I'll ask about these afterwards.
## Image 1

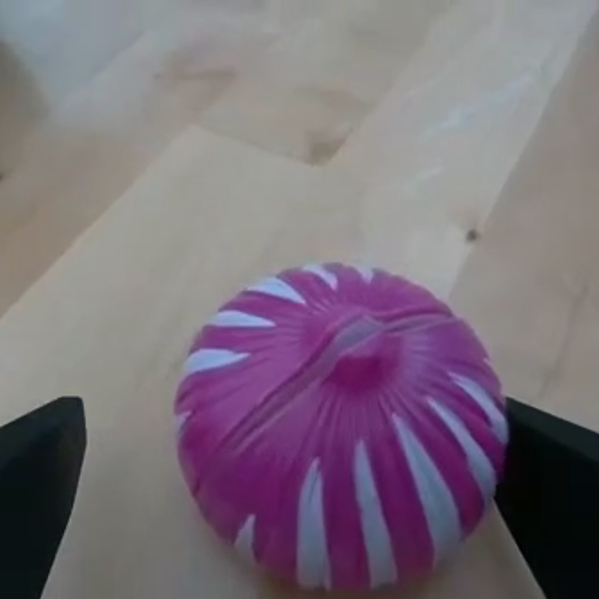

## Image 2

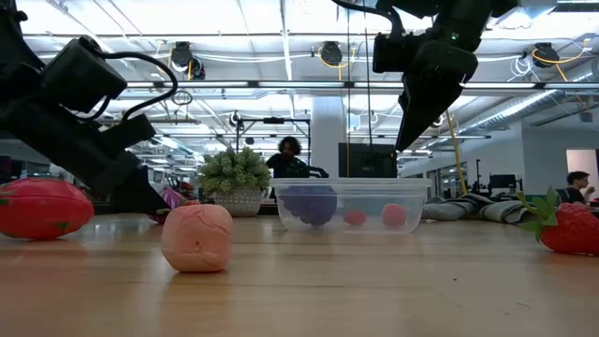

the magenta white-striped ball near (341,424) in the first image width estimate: 0.05 meters
